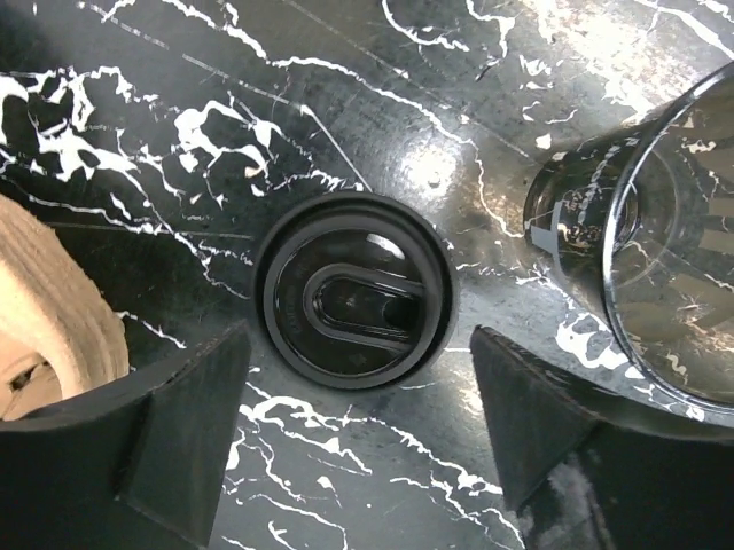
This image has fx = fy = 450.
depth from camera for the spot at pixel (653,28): The spot at pixel (653,28) appears at a camera distance of 180 mm.
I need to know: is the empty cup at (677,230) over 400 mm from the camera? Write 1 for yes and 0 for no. 0
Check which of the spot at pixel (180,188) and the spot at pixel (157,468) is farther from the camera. For the spot at pixel (180,188) versus the spot at pixel (157,468), the deeper object is the spot at pixel (180,188).
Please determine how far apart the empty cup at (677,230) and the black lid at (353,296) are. Going straight from the empty cup at (677,230) to the black lid at (353,296) covers 148 mm.
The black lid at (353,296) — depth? Measured from the camera, the black lid at (353,296) is 201 mm away.
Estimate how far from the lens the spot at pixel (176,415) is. The distance from the camera to the spot at pixel (176,415) is 90 mm.
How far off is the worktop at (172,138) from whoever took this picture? The z-distance from the camera to the worktop at (172,138) is 185 mm.
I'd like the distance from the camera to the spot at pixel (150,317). The spot at pixel (150,317) lies at roughly 201 mm from the camera.
